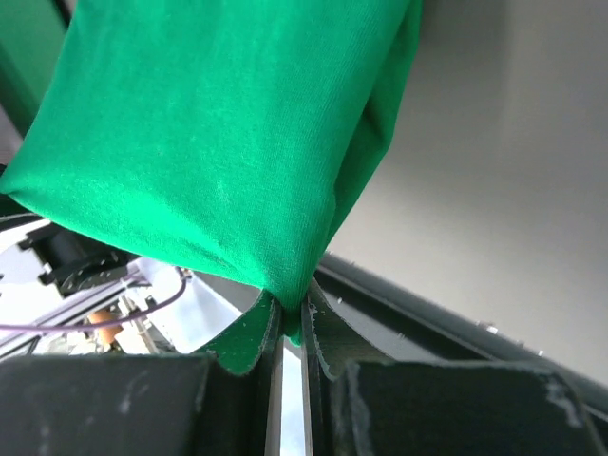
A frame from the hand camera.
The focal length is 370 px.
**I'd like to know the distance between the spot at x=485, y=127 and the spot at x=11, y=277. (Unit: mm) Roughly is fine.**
~446 mm.

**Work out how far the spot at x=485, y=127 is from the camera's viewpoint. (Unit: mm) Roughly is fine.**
~140 mm.

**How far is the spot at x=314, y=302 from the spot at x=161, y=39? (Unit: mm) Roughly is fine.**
~124 mm.

